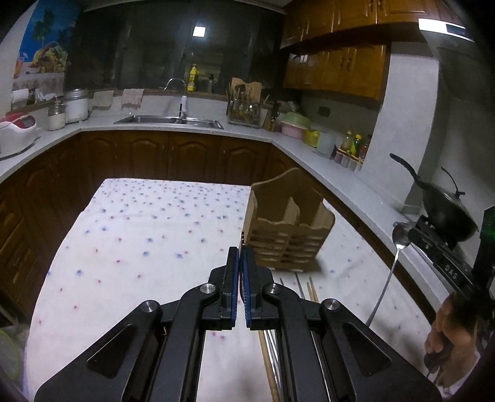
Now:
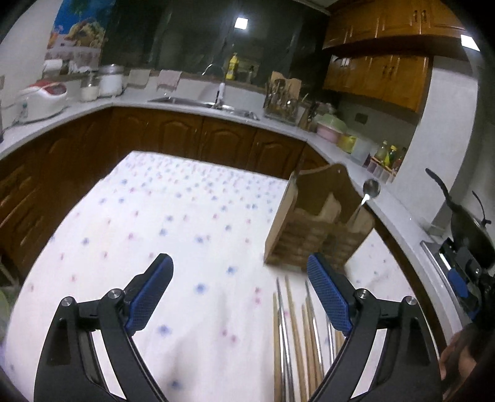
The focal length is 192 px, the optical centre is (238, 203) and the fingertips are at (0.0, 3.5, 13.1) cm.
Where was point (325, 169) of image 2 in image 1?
[282, 177]
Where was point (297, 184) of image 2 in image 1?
[255, 196]
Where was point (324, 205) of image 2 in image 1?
[285, 209]
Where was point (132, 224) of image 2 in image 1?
[117, 250]
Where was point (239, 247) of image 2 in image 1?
[216, 257]
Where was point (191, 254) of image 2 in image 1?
[173, 270]
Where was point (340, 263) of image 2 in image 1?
[311, 257]
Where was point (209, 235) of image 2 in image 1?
[187, 250]
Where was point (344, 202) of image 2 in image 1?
[304, 204]
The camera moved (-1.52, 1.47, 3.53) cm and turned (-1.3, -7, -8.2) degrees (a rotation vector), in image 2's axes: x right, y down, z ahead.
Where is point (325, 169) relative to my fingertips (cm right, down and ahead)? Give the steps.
Same point in image 1: (282, 177)
Lens distortion: too large to triangulate
Depth by eye ≈ 27.4 cm
Right of the camera ≈ 13.7 cm
Down from the camera ≈ -5.2 cm
From the fingertips = (right, down, depth) - fingertips = (13.7, -5.2, 27.4) - (0.0, 3.5, 13.1) = (13.7, -8.7, 14.3) cm
Would the fingertips close on that exact spot? no
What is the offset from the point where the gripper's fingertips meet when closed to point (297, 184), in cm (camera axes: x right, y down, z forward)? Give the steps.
Same point in image 1: (255, 196)
Lens distortion: too large to triangulate
Depth by eye ≈ 28.6 cm
Right of the camera ≈ 9.2 cm
Down from the camera ≈ -2.9 cm
From the fingertips = (right, down, depth) - fingertips = (9.2, -2.9, 28.6) - (0.0, 3.5, 13.1) = (9.2, -6.4, 15.5) cm
Would the fingertips close on that exact spot? no
